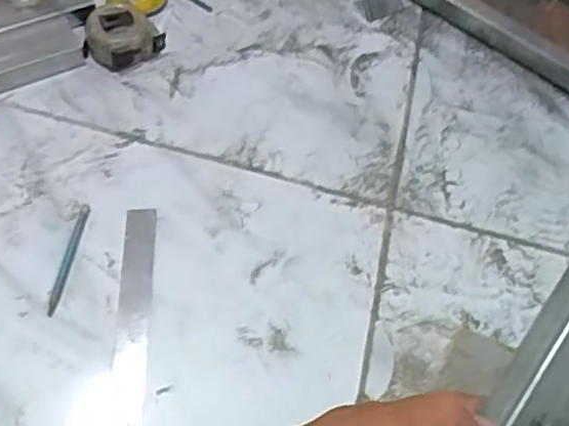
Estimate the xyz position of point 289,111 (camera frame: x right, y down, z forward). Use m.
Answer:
(0.005, -0.103, 0.671)

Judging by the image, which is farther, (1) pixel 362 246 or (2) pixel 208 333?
(1) pixel 362 246

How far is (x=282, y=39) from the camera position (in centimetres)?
72.1

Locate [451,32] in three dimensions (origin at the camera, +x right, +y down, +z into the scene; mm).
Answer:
(188, -204, 758)

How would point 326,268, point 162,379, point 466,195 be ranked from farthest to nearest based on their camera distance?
point 466,195, point 326,268, point 162,379

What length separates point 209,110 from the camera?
2.145 ft

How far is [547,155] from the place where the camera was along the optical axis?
2.249 ft

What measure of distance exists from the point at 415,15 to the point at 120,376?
1.691ft

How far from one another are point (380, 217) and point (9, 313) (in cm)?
33.4

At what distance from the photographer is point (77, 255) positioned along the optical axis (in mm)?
554

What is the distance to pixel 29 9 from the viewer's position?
2.124ft

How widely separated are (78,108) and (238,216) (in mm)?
194

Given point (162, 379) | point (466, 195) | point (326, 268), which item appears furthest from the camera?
point (466, 195)

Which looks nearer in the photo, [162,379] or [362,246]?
[162,379]

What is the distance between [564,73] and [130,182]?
48.4 centimetres

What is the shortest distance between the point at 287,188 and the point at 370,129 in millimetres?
113

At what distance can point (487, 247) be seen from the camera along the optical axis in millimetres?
619

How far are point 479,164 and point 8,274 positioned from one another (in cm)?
45.2

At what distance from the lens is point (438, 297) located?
586 millimetres

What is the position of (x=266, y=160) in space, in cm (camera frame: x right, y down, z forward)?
(-1.8, -5.1, 63.6)

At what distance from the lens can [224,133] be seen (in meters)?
0.639

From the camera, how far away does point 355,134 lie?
664 mm

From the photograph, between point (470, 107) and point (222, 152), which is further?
point (470, 107)
